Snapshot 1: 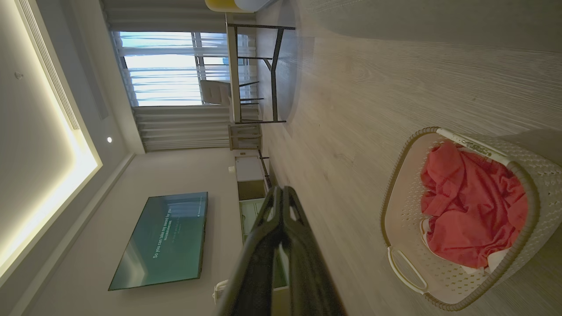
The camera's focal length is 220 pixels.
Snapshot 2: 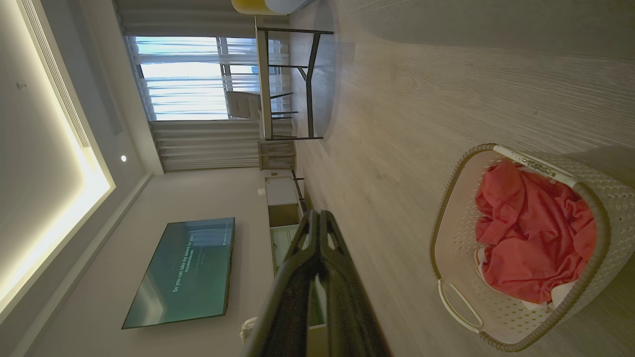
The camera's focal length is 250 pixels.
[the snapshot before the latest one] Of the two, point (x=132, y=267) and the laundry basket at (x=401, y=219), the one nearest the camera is the laundry basket at (x=401, y=219).
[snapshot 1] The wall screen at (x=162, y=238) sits 2.40 metres from the camera.
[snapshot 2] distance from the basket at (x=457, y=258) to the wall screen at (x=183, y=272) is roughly 2.59 metres
